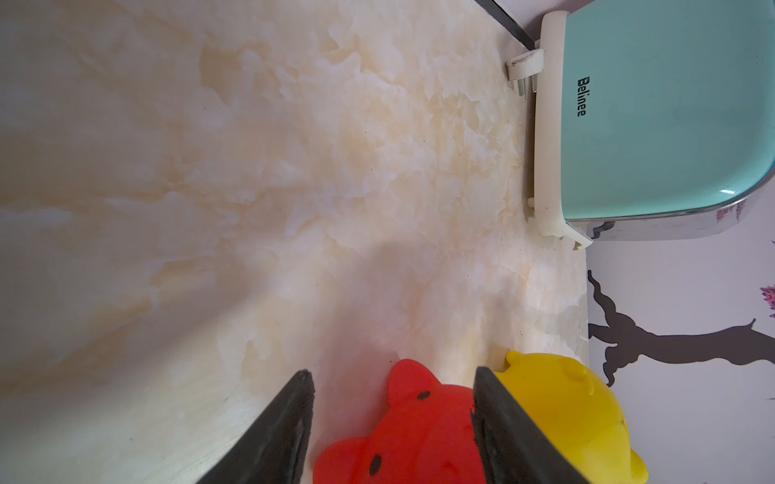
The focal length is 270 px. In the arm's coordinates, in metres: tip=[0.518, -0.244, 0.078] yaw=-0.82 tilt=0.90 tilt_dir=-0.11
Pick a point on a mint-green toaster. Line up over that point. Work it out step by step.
Mint-green toaster: pixel (671, 105)
Spot straight below the gripper: (311, 344)
Error right in the picture ≈ 0.300 m
Error up in the picture ≈ 0.174 m
Picture right, in the arm's axes = (cos(yaw), sin(yaw)) = (cos(-0.82), sin(-0.82)) = (0.682, -0.731)
Picture up, in the arm's axes = (-sin(yaw), cos(yaw)) = (0.731, 0.682)
Move = error right * picture right + error up * picture up = 0.300 * (0.682, -0.731) + 0.174 * (0.731, 0.682) = (0.332, -0.101) m
Target = tip + move = (0.518, -0.244) + (0.332, -0.101) = (0.850, -0.345) m
Distance to move = sqrt(0.332^2 + (-0.101)^2) = 0.347 m
Already lined up (within 0.02 m)? 0.347 >= 0.02, so no
